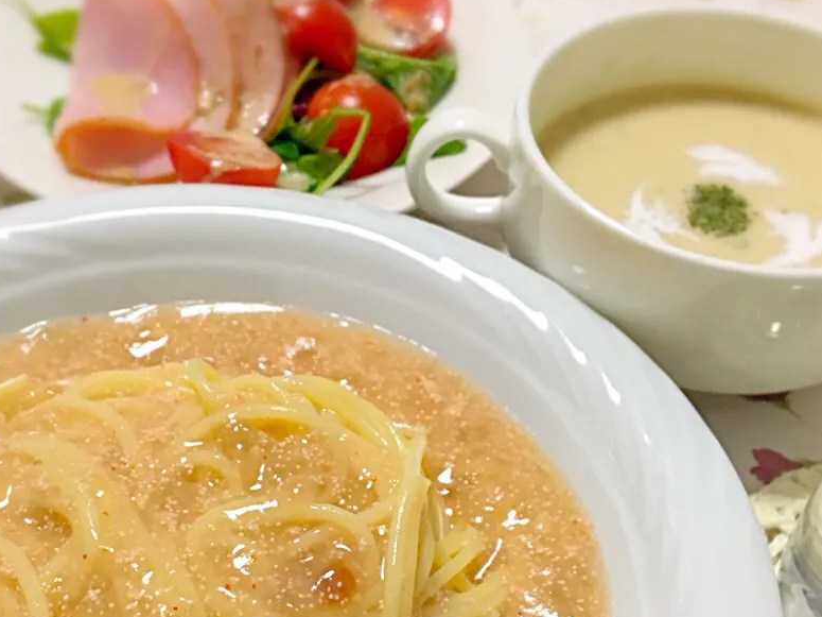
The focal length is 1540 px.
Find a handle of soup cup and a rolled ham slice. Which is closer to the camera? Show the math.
Handle of soup cup: pixel (435, 141), depth ≈ 39.4 cm
Rolled ham slice: pixel (127, 80), depth ≈ 47.2 cm
Depths: 39.4 < 47.2
Answer: handle of soup cup
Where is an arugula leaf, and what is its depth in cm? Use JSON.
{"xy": [409, 75], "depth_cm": 48.8}
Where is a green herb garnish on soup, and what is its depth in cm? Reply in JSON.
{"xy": [718, 210], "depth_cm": 39.6}
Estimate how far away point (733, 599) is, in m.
0.331
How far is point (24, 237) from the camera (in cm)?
38.8
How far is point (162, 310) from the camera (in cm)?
40.3
